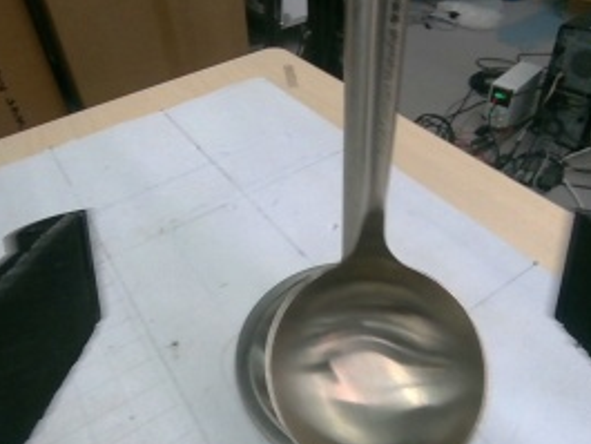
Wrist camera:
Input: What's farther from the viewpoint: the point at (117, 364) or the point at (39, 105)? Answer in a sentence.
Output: Checking the point at (117, 364) against the point at (39, 105), the farther from the camera turns out to be the point at (39, 105).
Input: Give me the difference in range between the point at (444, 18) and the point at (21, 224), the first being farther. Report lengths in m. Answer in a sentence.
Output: In this image, the point at (444, 18) is behind the point at (21, 224) by roughly 2.16 m.
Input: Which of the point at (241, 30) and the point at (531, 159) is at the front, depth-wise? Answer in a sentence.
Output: Measured from the camera, the closer of the point at (241, 30) and the point at (531, 159) is the point at (531, 159).
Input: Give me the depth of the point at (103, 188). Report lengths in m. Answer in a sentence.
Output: The point at (103, 188) is at a depth of 0.45 m.
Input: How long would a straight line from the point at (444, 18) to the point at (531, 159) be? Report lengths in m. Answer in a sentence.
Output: distance from the point at (444, 18) to the point at (531, 159) is roughly 1.34 m
